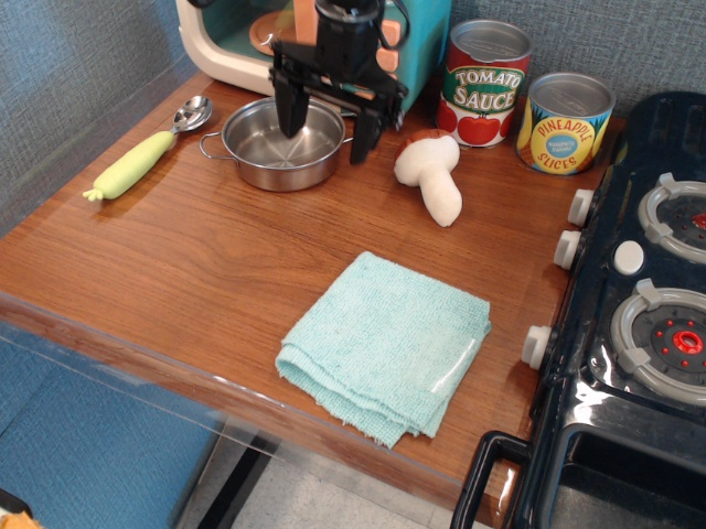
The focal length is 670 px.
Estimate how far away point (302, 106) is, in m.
0.498
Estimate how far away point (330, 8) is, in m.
0.415
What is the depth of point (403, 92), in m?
0.444
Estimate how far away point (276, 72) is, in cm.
47.6
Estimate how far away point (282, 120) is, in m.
0.491
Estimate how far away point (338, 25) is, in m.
0.411
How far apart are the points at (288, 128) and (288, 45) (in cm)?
5.9
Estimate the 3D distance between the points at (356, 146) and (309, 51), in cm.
7.2
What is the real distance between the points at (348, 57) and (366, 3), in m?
0.035
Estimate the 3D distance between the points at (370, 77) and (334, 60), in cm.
2.8
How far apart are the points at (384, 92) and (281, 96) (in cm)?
7.9
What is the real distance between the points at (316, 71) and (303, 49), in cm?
2.5
